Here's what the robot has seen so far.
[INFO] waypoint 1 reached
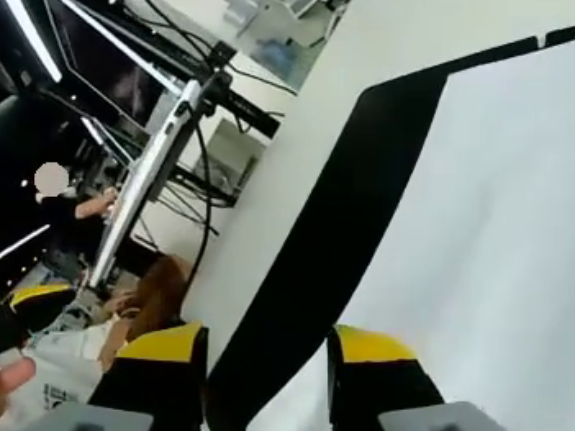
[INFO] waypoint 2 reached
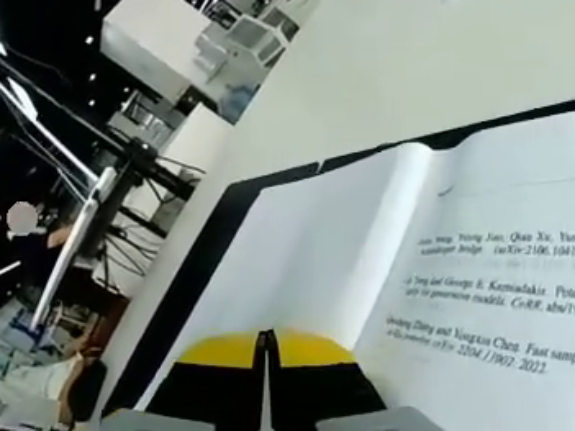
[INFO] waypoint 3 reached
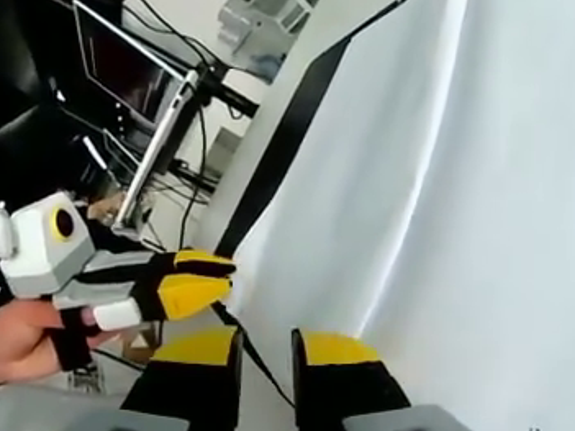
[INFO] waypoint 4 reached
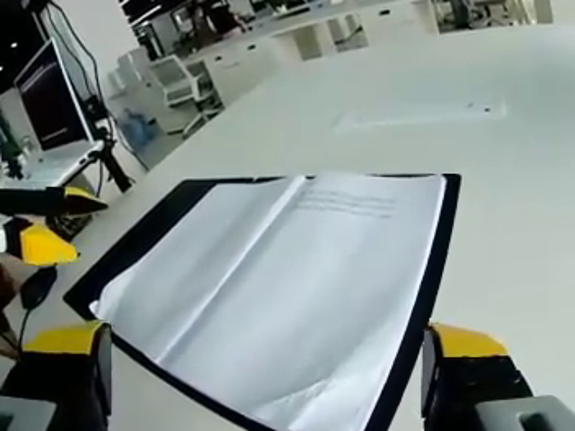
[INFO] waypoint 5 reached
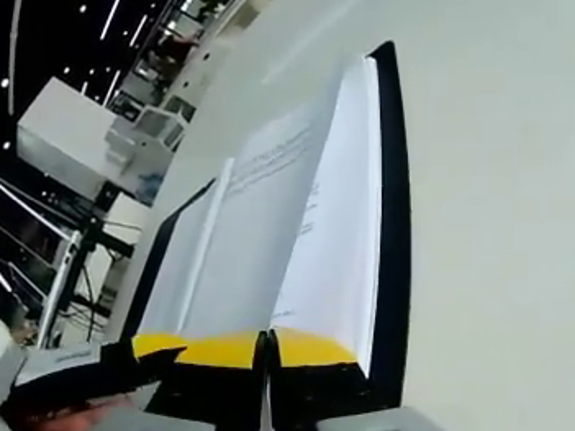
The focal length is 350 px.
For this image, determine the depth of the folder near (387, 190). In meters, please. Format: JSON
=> {"result_m": 0.169}
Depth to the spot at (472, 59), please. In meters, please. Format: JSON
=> {"result_m": 0.154}
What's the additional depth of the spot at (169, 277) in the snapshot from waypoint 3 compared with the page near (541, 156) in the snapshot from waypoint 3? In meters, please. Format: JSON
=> {"result_m": 0.152}
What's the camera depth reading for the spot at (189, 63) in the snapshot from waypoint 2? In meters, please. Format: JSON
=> {"result_m": 3.860}
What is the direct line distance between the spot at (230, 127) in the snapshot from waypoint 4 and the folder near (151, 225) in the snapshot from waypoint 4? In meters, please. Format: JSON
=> {"result_m": 0.367}
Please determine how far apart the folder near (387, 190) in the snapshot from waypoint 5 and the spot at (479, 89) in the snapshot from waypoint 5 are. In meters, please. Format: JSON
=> {"result_m": 0.071}
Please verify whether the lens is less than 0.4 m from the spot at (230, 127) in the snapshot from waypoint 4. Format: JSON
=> {"result": false}
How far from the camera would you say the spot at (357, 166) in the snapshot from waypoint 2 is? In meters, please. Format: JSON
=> {"result_m": 0.180}
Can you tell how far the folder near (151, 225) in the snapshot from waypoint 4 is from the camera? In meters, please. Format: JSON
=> {"result_m": 0.534}
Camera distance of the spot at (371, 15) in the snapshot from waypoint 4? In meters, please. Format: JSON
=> {"result_m": 2.065}
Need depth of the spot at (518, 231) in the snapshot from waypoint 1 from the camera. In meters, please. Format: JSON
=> {"result_m": 0.119}
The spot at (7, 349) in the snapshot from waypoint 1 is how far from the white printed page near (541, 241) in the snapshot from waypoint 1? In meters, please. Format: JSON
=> {"result_m": 0.293}
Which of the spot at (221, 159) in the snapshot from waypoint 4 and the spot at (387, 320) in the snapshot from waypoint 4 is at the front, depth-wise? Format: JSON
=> {"result": "spot at (387, 320) in the snapshot from waypoint 4"}
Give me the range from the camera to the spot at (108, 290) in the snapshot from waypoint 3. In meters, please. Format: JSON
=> {"result_m": 0.226}
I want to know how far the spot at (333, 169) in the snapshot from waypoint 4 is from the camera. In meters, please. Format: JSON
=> {"result_m": 0.472}
